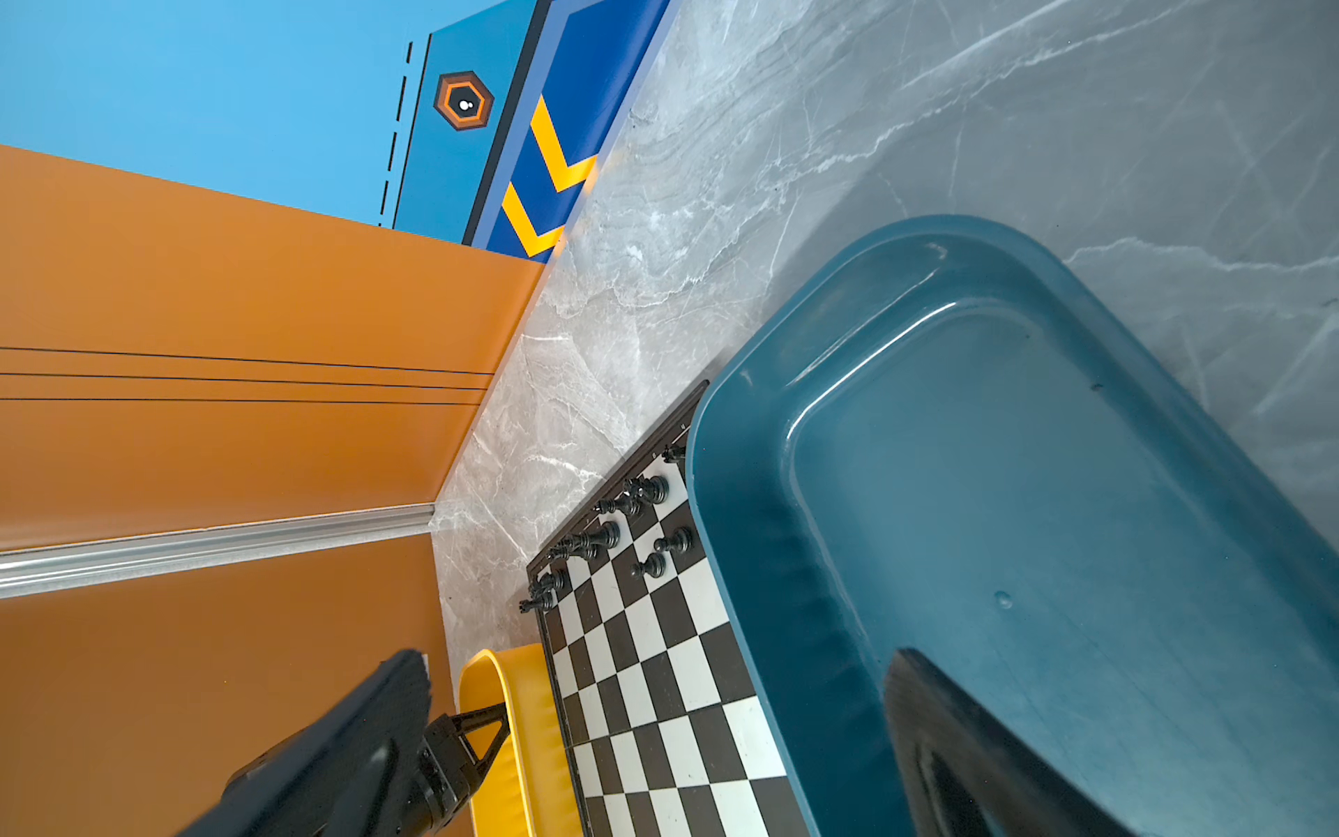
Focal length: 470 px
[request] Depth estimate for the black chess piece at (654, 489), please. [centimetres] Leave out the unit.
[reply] 31.5
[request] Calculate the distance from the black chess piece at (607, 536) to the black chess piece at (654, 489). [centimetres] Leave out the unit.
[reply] 7.2
